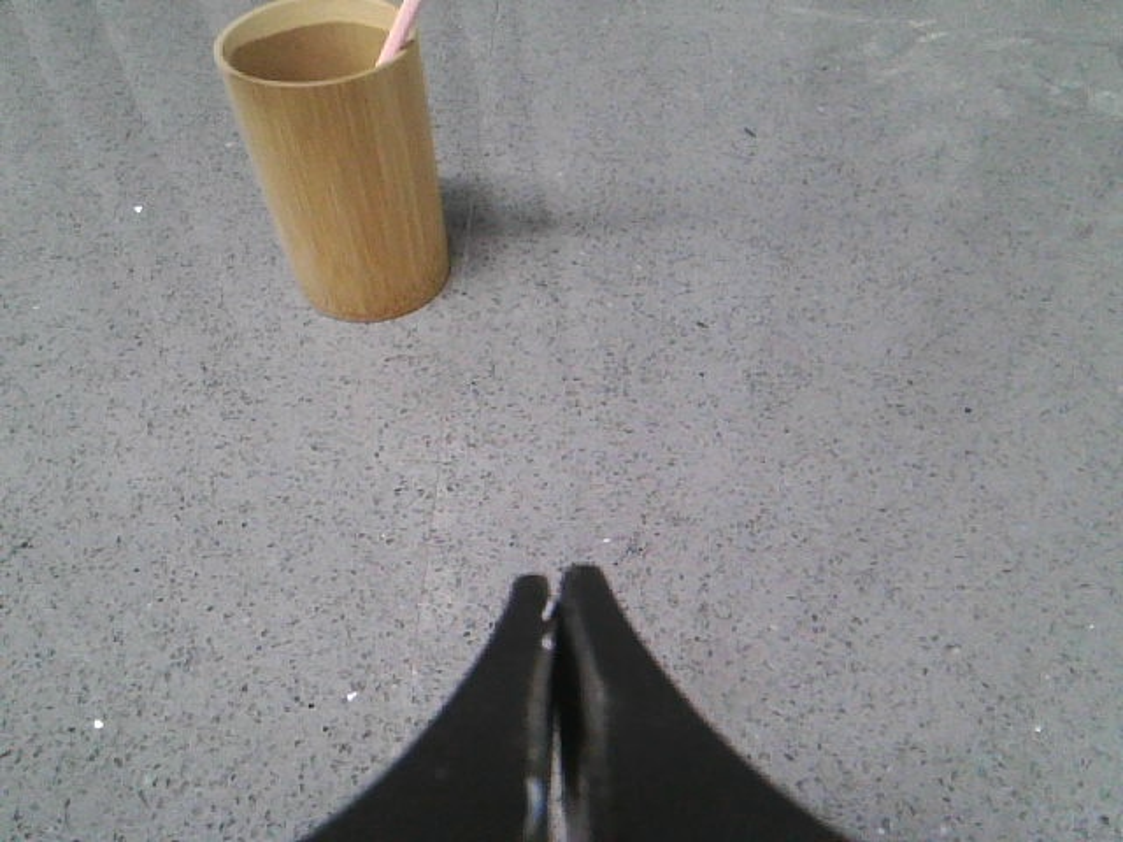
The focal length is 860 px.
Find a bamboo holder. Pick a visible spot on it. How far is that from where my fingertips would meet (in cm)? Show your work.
Where the fingertips would meet: at (577, 637), depth ~ 11.7 cm
Bamboo holder: at (337, 135), depth ~ 35.2 cm
Ahead = object depth - fingertip depth = 35.2 - 11.7 = 23.5 cm
Right of the fingertips ~ -9.1 cm
Down from the fingertips ~ -13.9 cm
Distance = sqrt(ahead**2 + right**2 + down**2) = sqrt(23.5**2 + (-9.1)**2 + (-13.9)**2) = 28.8 cm
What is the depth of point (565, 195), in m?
0.503
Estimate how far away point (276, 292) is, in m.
0.452
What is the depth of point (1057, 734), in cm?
29.6
